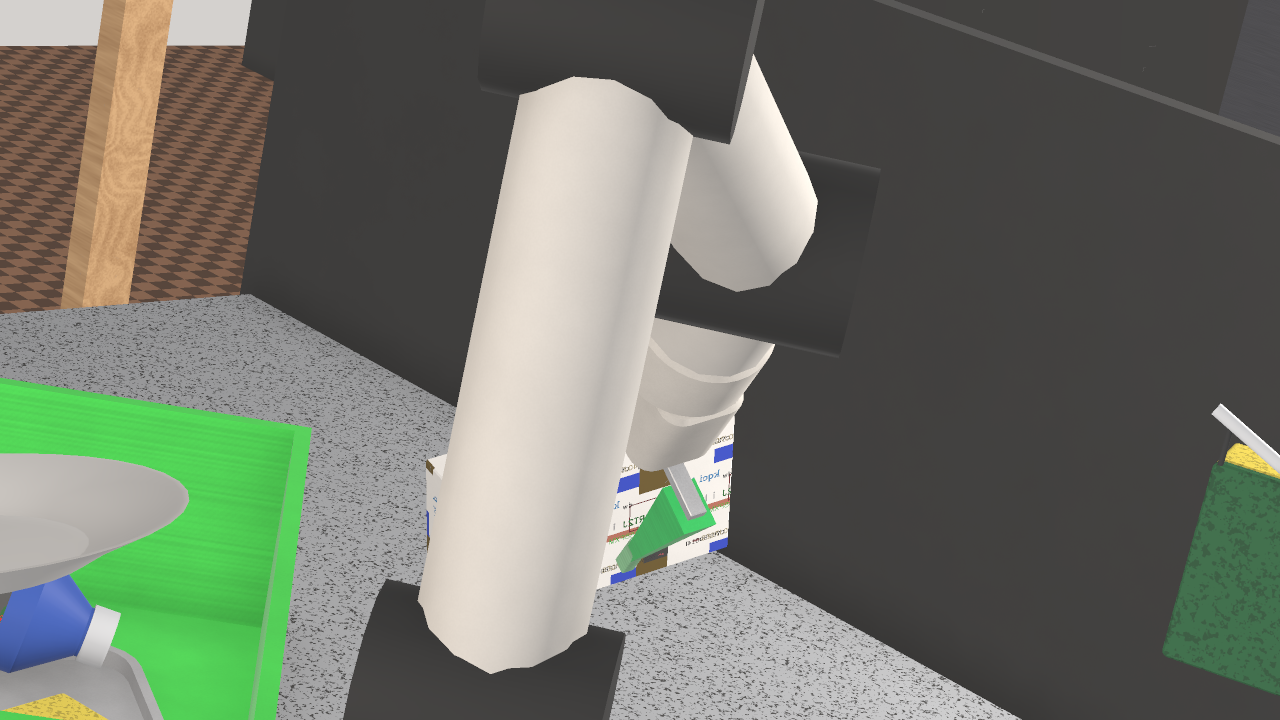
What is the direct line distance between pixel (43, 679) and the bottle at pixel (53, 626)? Roughly 0.04 m in a straight line.
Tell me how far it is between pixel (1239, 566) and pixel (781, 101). It's about 0.61 m.
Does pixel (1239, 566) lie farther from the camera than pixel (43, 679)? No.
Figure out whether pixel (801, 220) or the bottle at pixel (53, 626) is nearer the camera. Pixel (801, 220) is closer to the camera.
